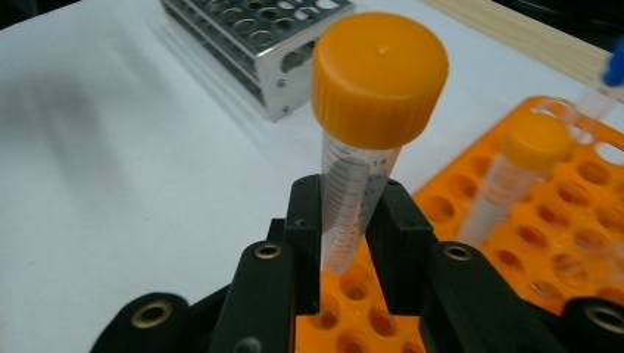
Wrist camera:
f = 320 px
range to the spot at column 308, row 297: 7.5 cm
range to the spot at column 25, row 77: 36.7 cm
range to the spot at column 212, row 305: 6.5 cm
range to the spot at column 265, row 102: 28.2 cm
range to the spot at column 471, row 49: 33.6 cm
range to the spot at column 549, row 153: 10.9 cm
